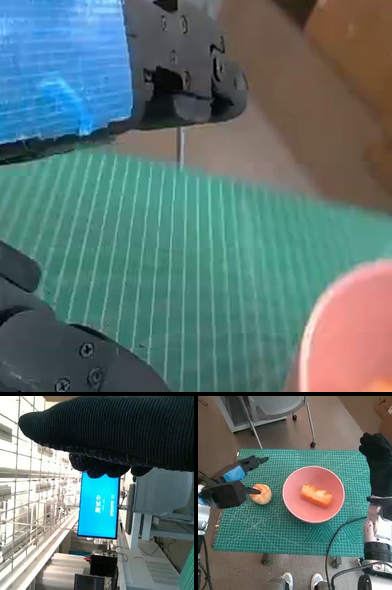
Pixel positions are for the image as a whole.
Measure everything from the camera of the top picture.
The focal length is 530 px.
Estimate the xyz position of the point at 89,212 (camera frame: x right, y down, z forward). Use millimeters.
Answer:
(-73, 12, 354)

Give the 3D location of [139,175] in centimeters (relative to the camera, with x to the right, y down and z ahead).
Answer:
(-4.4, -1.6, 40.4)

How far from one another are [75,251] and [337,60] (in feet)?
7.434

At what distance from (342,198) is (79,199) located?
146.7cm

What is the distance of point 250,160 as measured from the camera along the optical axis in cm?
172.2

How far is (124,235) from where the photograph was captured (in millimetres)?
350

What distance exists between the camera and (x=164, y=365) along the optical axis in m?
0.284

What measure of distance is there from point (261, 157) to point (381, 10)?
0.872 m

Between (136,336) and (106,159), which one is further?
(106,159)

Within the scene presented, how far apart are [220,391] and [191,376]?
1.8cm

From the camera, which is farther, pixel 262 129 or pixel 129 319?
pixel 262 129

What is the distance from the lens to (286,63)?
240.4 cm

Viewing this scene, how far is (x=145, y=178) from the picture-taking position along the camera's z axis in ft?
1.324

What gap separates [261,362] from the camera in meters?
0.308

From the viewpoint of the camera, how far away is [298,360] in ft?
0.629

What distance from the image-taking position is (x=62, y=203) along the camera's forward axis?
354mm

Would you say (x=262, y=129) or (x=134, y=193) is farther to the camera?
(x=262, y=129)
